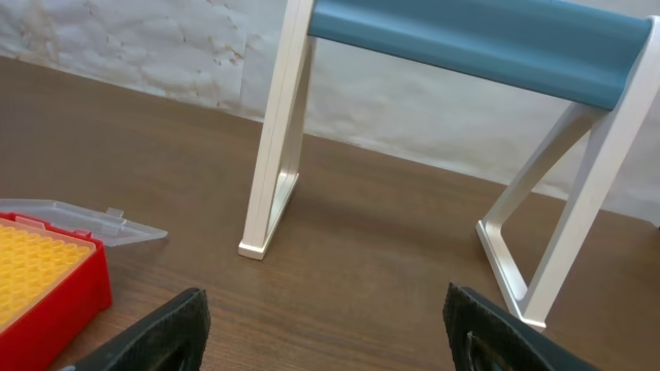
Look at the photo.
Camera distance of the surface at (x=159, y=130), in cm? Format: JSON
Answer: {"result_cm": 52.2}
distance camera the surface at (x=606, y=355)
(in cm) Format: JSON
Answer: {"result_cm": 32.6}
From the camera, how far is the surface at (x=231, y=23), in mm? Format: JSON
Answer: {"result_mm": 559}
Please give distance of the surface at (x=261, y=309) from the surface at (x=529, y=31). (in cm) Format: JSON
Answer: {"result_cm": 31.7}
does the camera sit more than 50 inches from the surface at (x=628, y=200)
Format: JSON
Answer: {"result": false}
